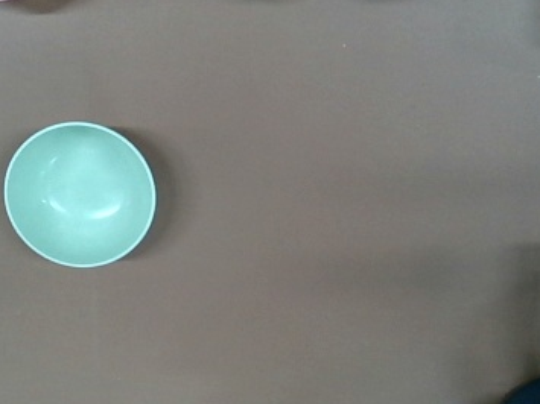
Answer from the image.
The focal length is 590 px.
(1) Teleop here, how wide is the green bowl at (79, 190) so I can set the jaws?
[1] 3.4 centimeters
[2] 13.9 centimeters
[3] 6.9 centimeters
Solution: 2
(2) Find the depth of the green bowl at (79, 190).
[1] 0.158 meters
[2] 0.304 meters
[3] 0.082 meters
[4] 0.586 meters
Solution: 4
